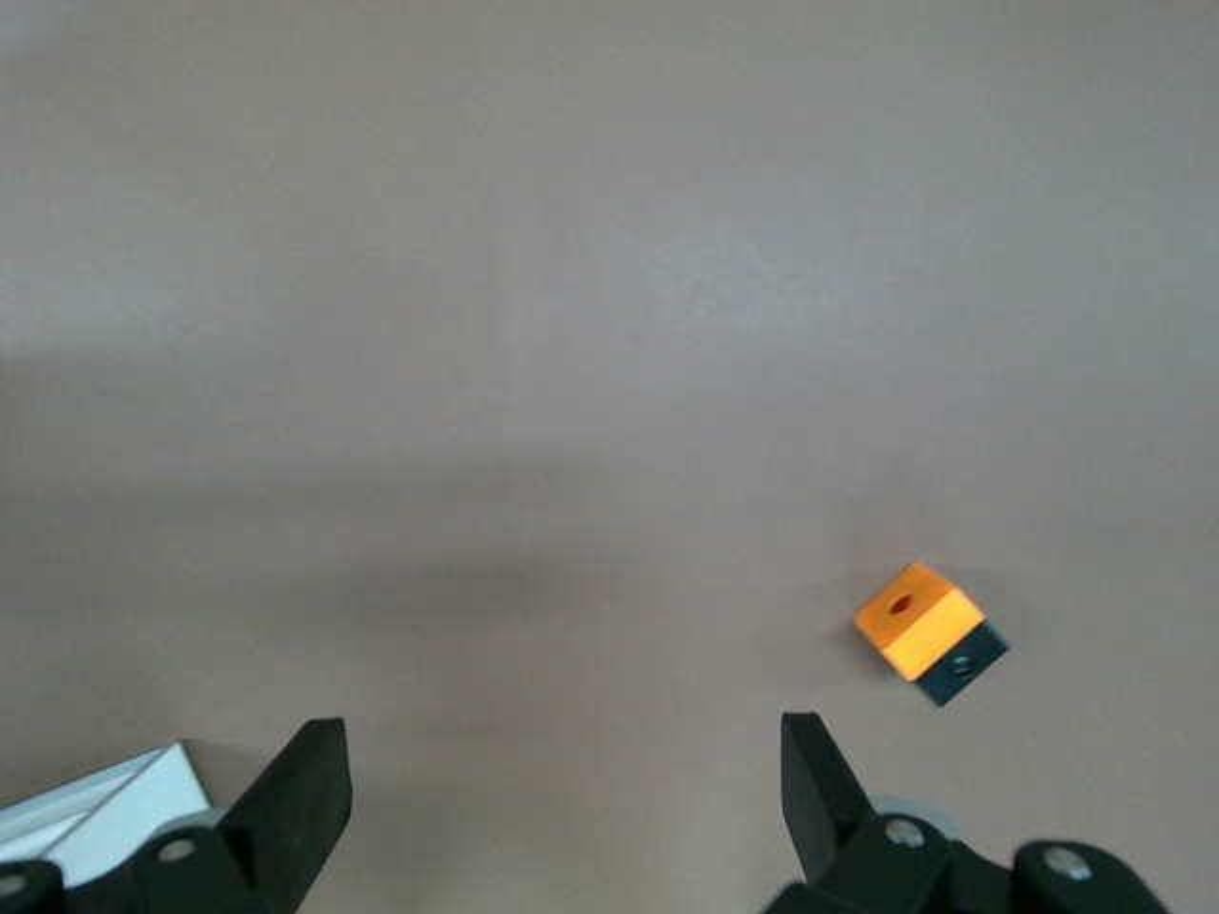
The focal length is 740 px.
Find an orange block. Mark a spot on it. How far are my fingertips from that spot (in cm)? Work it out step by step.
Where the fingertips would meet: pixel (565, 728), depth ≈ 16.4 cm
Orange block: pixel (920, 617), depth ≈ 54.3 cm
Forward = object depth - fingertip depth = 54.3 - 16.4 = 37.9 cm
Right of the fingertips ≈ 23.7 cm
Down from the fingertips ≈ 5.7 cm
Total distance = √(forward² + right² + down²) = √(37.9² + 23.7² + 5.7²) = 45.1 cm
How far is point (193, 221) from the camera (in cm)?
57.9
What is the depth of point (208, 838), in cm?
10.7
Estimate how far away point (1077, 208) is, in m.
0.56
